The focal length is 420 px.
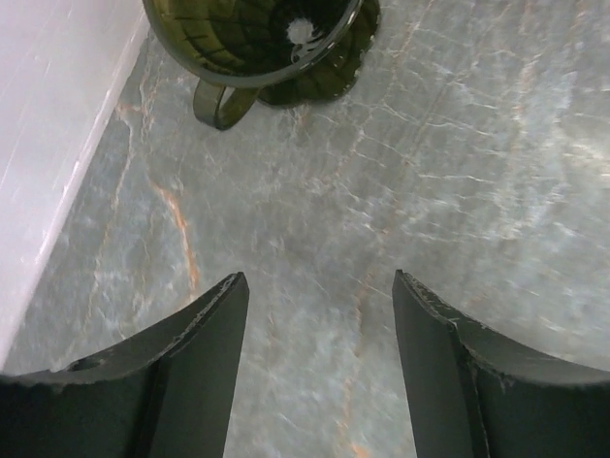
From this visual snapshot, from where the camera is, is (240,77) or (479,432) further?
(240,77)

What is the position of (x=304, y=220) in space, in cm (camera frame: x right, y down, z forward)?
(0.0, -0.5, 26.7)

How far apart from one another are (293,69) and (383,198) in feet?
0.343

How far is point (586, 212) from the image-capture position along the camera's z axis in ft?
0.733

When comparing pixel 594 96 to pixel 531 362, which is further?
pixel 594 96

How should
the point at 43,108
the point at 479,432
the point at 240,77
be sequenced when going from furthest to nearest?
the point at 43,108 → the point at 240,77 → the point at 479,432

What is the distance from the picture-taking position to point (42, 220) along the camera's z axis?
31.0 cm

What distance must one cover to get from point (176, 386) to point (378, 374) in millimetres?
207

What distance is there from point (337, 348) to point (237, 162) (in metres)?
0.137

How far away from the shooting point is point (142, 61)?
289 mm

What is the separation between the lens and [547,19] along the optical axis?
22.1 centimetres

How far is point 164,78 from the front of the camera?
28.5 cm

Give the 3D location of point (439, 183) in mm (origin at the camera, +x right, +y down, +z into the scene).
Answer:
(80, -27, 243)

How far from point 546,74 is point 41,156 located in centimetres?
31.4

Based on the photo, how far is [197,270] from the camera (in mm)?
290

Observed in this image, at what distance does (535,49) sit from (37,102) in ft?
0.955

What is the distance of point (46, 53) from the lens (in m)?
0.247

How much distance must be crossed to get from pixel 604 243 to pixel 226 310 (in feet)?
0.707

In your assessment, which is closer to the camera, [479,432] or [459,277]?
[479,432]

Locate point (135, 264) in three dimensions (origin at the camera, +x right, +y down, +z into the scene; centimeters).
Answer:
(-12.0, 2.5, 30.3)

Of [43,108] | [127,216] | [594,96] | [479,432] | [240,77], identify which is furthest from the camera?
[127,216]

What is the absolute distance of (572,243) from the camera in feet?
0.743

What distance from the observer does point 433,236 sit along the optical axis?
24.7 cm
